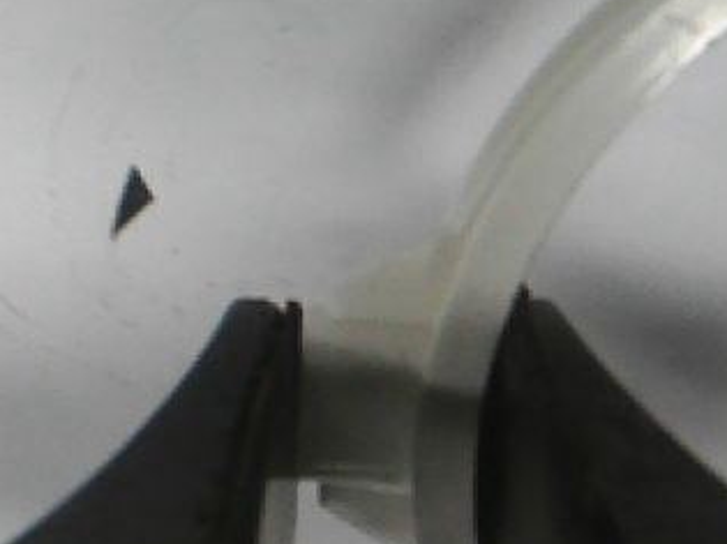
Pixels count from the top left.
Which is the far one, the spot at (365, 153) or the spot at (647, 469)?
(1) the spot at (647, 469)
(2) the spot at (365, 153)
2

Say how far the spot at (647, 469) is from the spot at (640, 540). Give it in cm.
1.2 centimeters.

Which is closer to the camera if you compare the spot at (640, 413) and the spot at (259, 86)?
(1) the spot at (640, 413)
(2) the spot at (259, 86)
1

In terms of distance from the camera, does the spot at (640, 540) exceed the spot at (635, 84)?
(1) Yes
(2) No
2

